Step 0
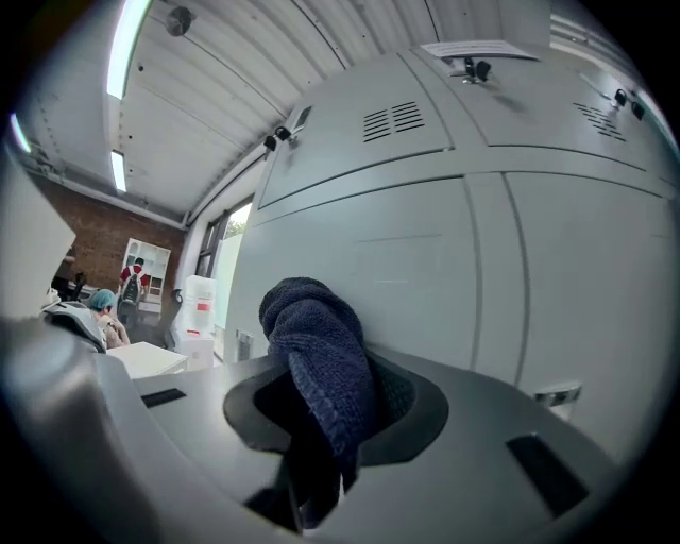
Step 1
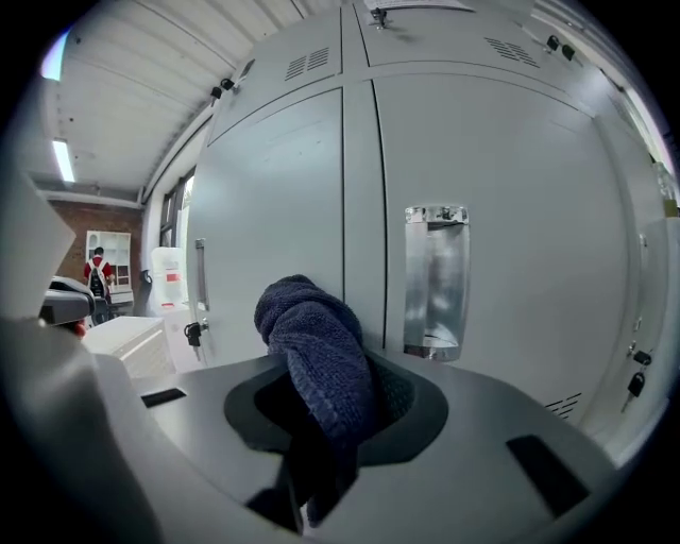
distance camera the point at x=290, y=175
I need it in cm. Approximately 13.2 centimeters.
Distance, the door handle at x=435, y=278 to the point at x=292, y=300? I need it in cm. Approximately 9.4 centimeters.
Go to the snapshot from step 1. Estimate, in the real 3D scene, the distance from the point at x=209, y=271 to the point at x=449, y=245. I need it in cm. Approximately 26.8 centimeters.
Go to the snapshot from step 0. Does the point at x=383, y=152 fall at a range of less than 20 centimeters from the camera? Yes.
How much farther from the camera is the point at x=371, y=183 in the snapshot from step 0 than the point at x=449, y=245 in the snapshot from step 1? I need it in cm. 4.0 centimeters.
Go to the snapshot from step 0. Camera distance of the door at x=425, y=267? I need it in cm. Approximately 9.6 centimeters.
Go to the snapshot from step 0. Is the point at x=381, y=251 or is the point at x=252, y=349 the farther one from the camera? The point at x=252, y=349.
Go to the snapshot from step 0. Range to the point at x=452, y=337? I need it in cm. Approximately 7.9 centimeters.
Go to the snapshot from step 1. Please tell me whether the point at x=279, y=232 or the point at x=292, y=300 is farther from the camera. The point at x=279, y=232.
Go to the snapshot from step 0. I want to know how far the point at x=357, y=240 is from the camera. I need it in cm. Approximately 12.6 centimeters.
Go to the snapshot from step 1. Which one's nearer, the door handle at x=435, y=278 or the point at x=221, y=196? The door handle at x=435, y=278.
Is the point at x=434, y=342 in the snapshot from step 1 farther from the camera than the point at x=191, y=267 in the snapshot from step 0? No.
